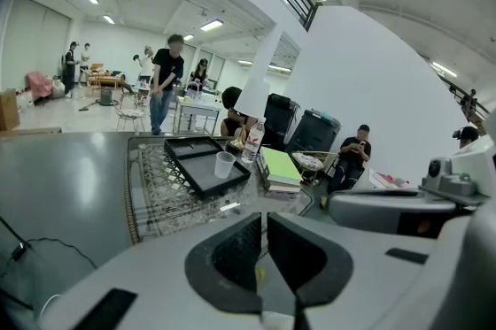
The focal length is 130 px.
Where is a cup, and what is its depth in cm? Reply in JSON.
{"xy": [223, 169], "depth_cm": 44.5}
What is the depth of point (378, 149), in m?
1.827
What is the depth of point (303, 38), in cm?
248.6
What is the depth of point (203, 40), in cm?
421.9
